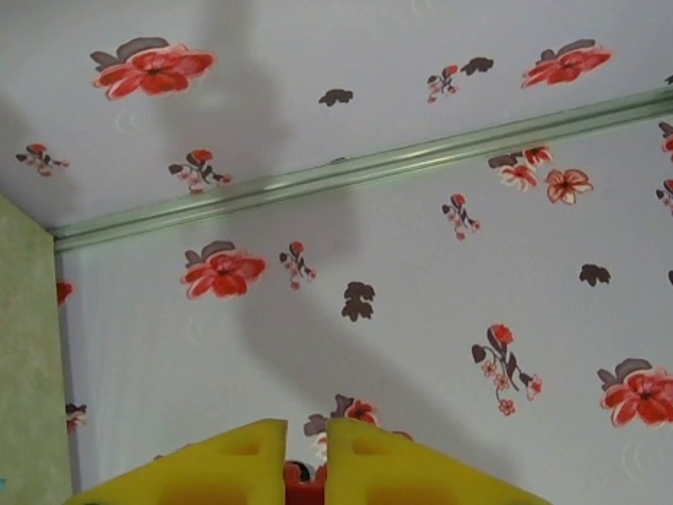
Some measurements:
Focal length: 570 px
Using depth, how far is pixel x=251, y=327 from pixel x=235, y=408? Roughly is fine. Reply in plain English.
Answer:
Straight-line distance, pixel x=251, y=327 to pixel x=235, y=408: 11 centimeters.
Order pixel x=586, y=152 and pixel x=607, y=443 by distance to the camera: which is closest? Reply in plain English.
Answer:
Comparing how far pixel x=586, y=152 and pixel x=607, y=443 are from the camera, the nearer is pixel x=607, y=443.
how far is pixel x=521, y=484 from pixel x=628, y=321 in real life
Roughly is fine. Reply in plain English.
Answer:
Measured point to point, pixel x=628, y=321 and pixel x=521, y=484 are 26 centimeters apart.
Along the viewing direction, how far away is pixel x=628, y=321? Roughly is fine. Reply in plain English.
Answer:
The range from the camera to pixel x=628, y=321 is 79 centimeters.
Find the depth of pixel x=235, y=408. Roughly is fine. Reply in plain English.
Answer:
From the lens, pixel x=235, y=408 is about 74 centimeters away.
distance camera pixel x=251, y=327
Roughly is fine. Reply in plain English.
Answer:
The distance from the camera to pixel x=251, y=327 comes out to 77 centimeters.
